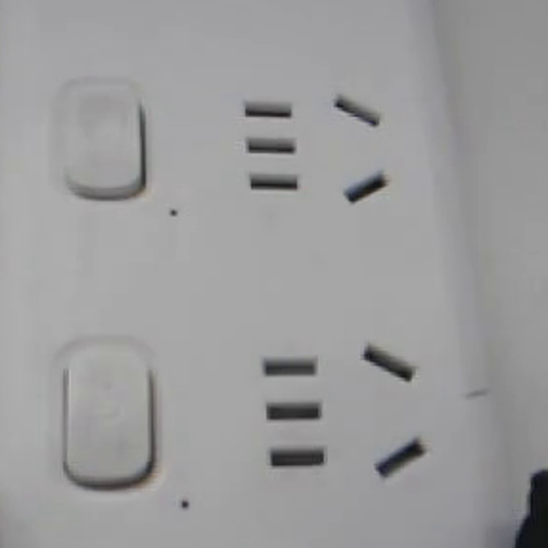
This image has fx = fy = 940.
1. Along its longest axis, how long is the switch near (110, 414)?
A. 1.9 cm B. 7.6 cm C. 4.8 cm D. 3.1 cm
A
2. Planning a pinch grasp on the switch near (110, 414): how wide is it?
1.2 cm
3. Give the depth of the switch near (110, 414) relative to the camera.
A. 12.4 cm B. 5.9 cm
A
